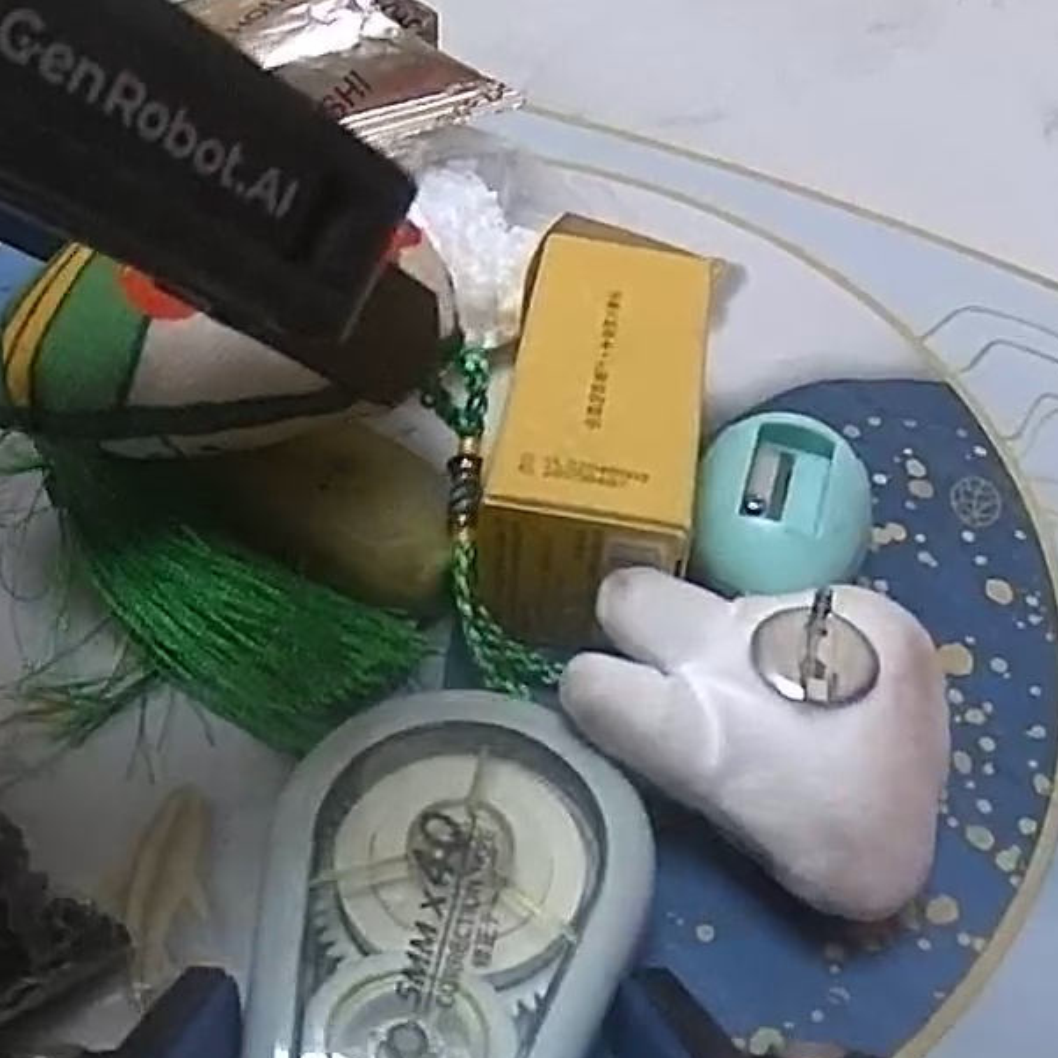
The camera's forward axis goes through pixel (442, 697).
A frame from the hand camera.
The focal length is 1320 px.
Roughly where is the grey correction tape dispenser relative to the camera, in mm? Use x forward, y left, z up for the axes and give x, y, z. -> (147, 1, -32)
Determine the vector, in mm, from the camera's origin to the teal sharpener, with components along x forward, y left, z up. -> (205, -56, 32)
